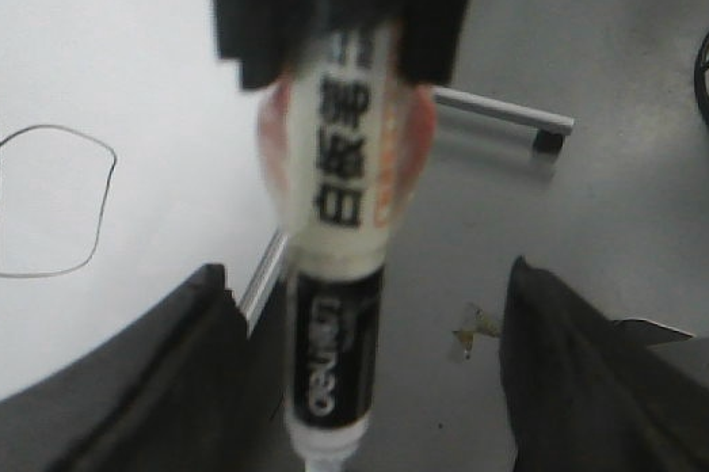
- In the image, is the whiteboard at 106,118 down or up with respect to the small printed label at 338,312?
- up
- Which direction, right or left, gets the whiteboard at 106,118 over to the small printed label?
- right
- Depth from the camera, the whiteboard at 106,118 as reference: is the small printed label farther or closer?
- closer
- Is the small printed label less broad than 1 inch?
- yep
